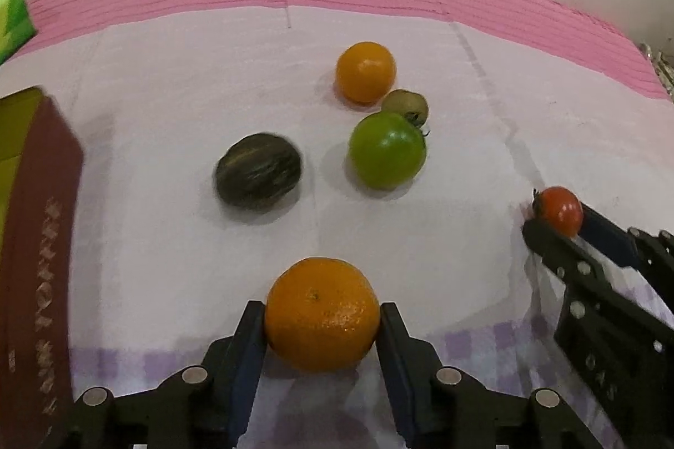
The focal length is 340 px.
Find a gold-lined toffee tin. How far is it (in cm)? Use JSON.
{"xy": [35, 266], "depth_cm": 10.3}
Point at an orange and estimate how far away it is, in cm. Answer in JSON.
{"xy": [322, 314], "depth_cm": 10.0}
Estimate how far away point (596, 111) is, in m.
0.23
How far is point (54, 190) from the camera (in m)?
0.12
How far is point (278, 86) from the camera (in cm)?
19.1
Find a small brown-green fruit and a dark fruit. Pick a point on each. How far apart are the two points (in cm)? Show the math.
Small brown-green fruit: pixel (406, 104), depth ≈ 16.3 cm
Dark fruit: pixel (257, 172), depth ≈ 13.1 cm
Offset in the image plane ≈ 7.9 cm
Depth offset = 16.3 − 13.1 = 3.2 cm
Straight-line distance = √(offset in the image plane² + depth offset²) = √(7.9² + 3.2²) = 8.5 cm
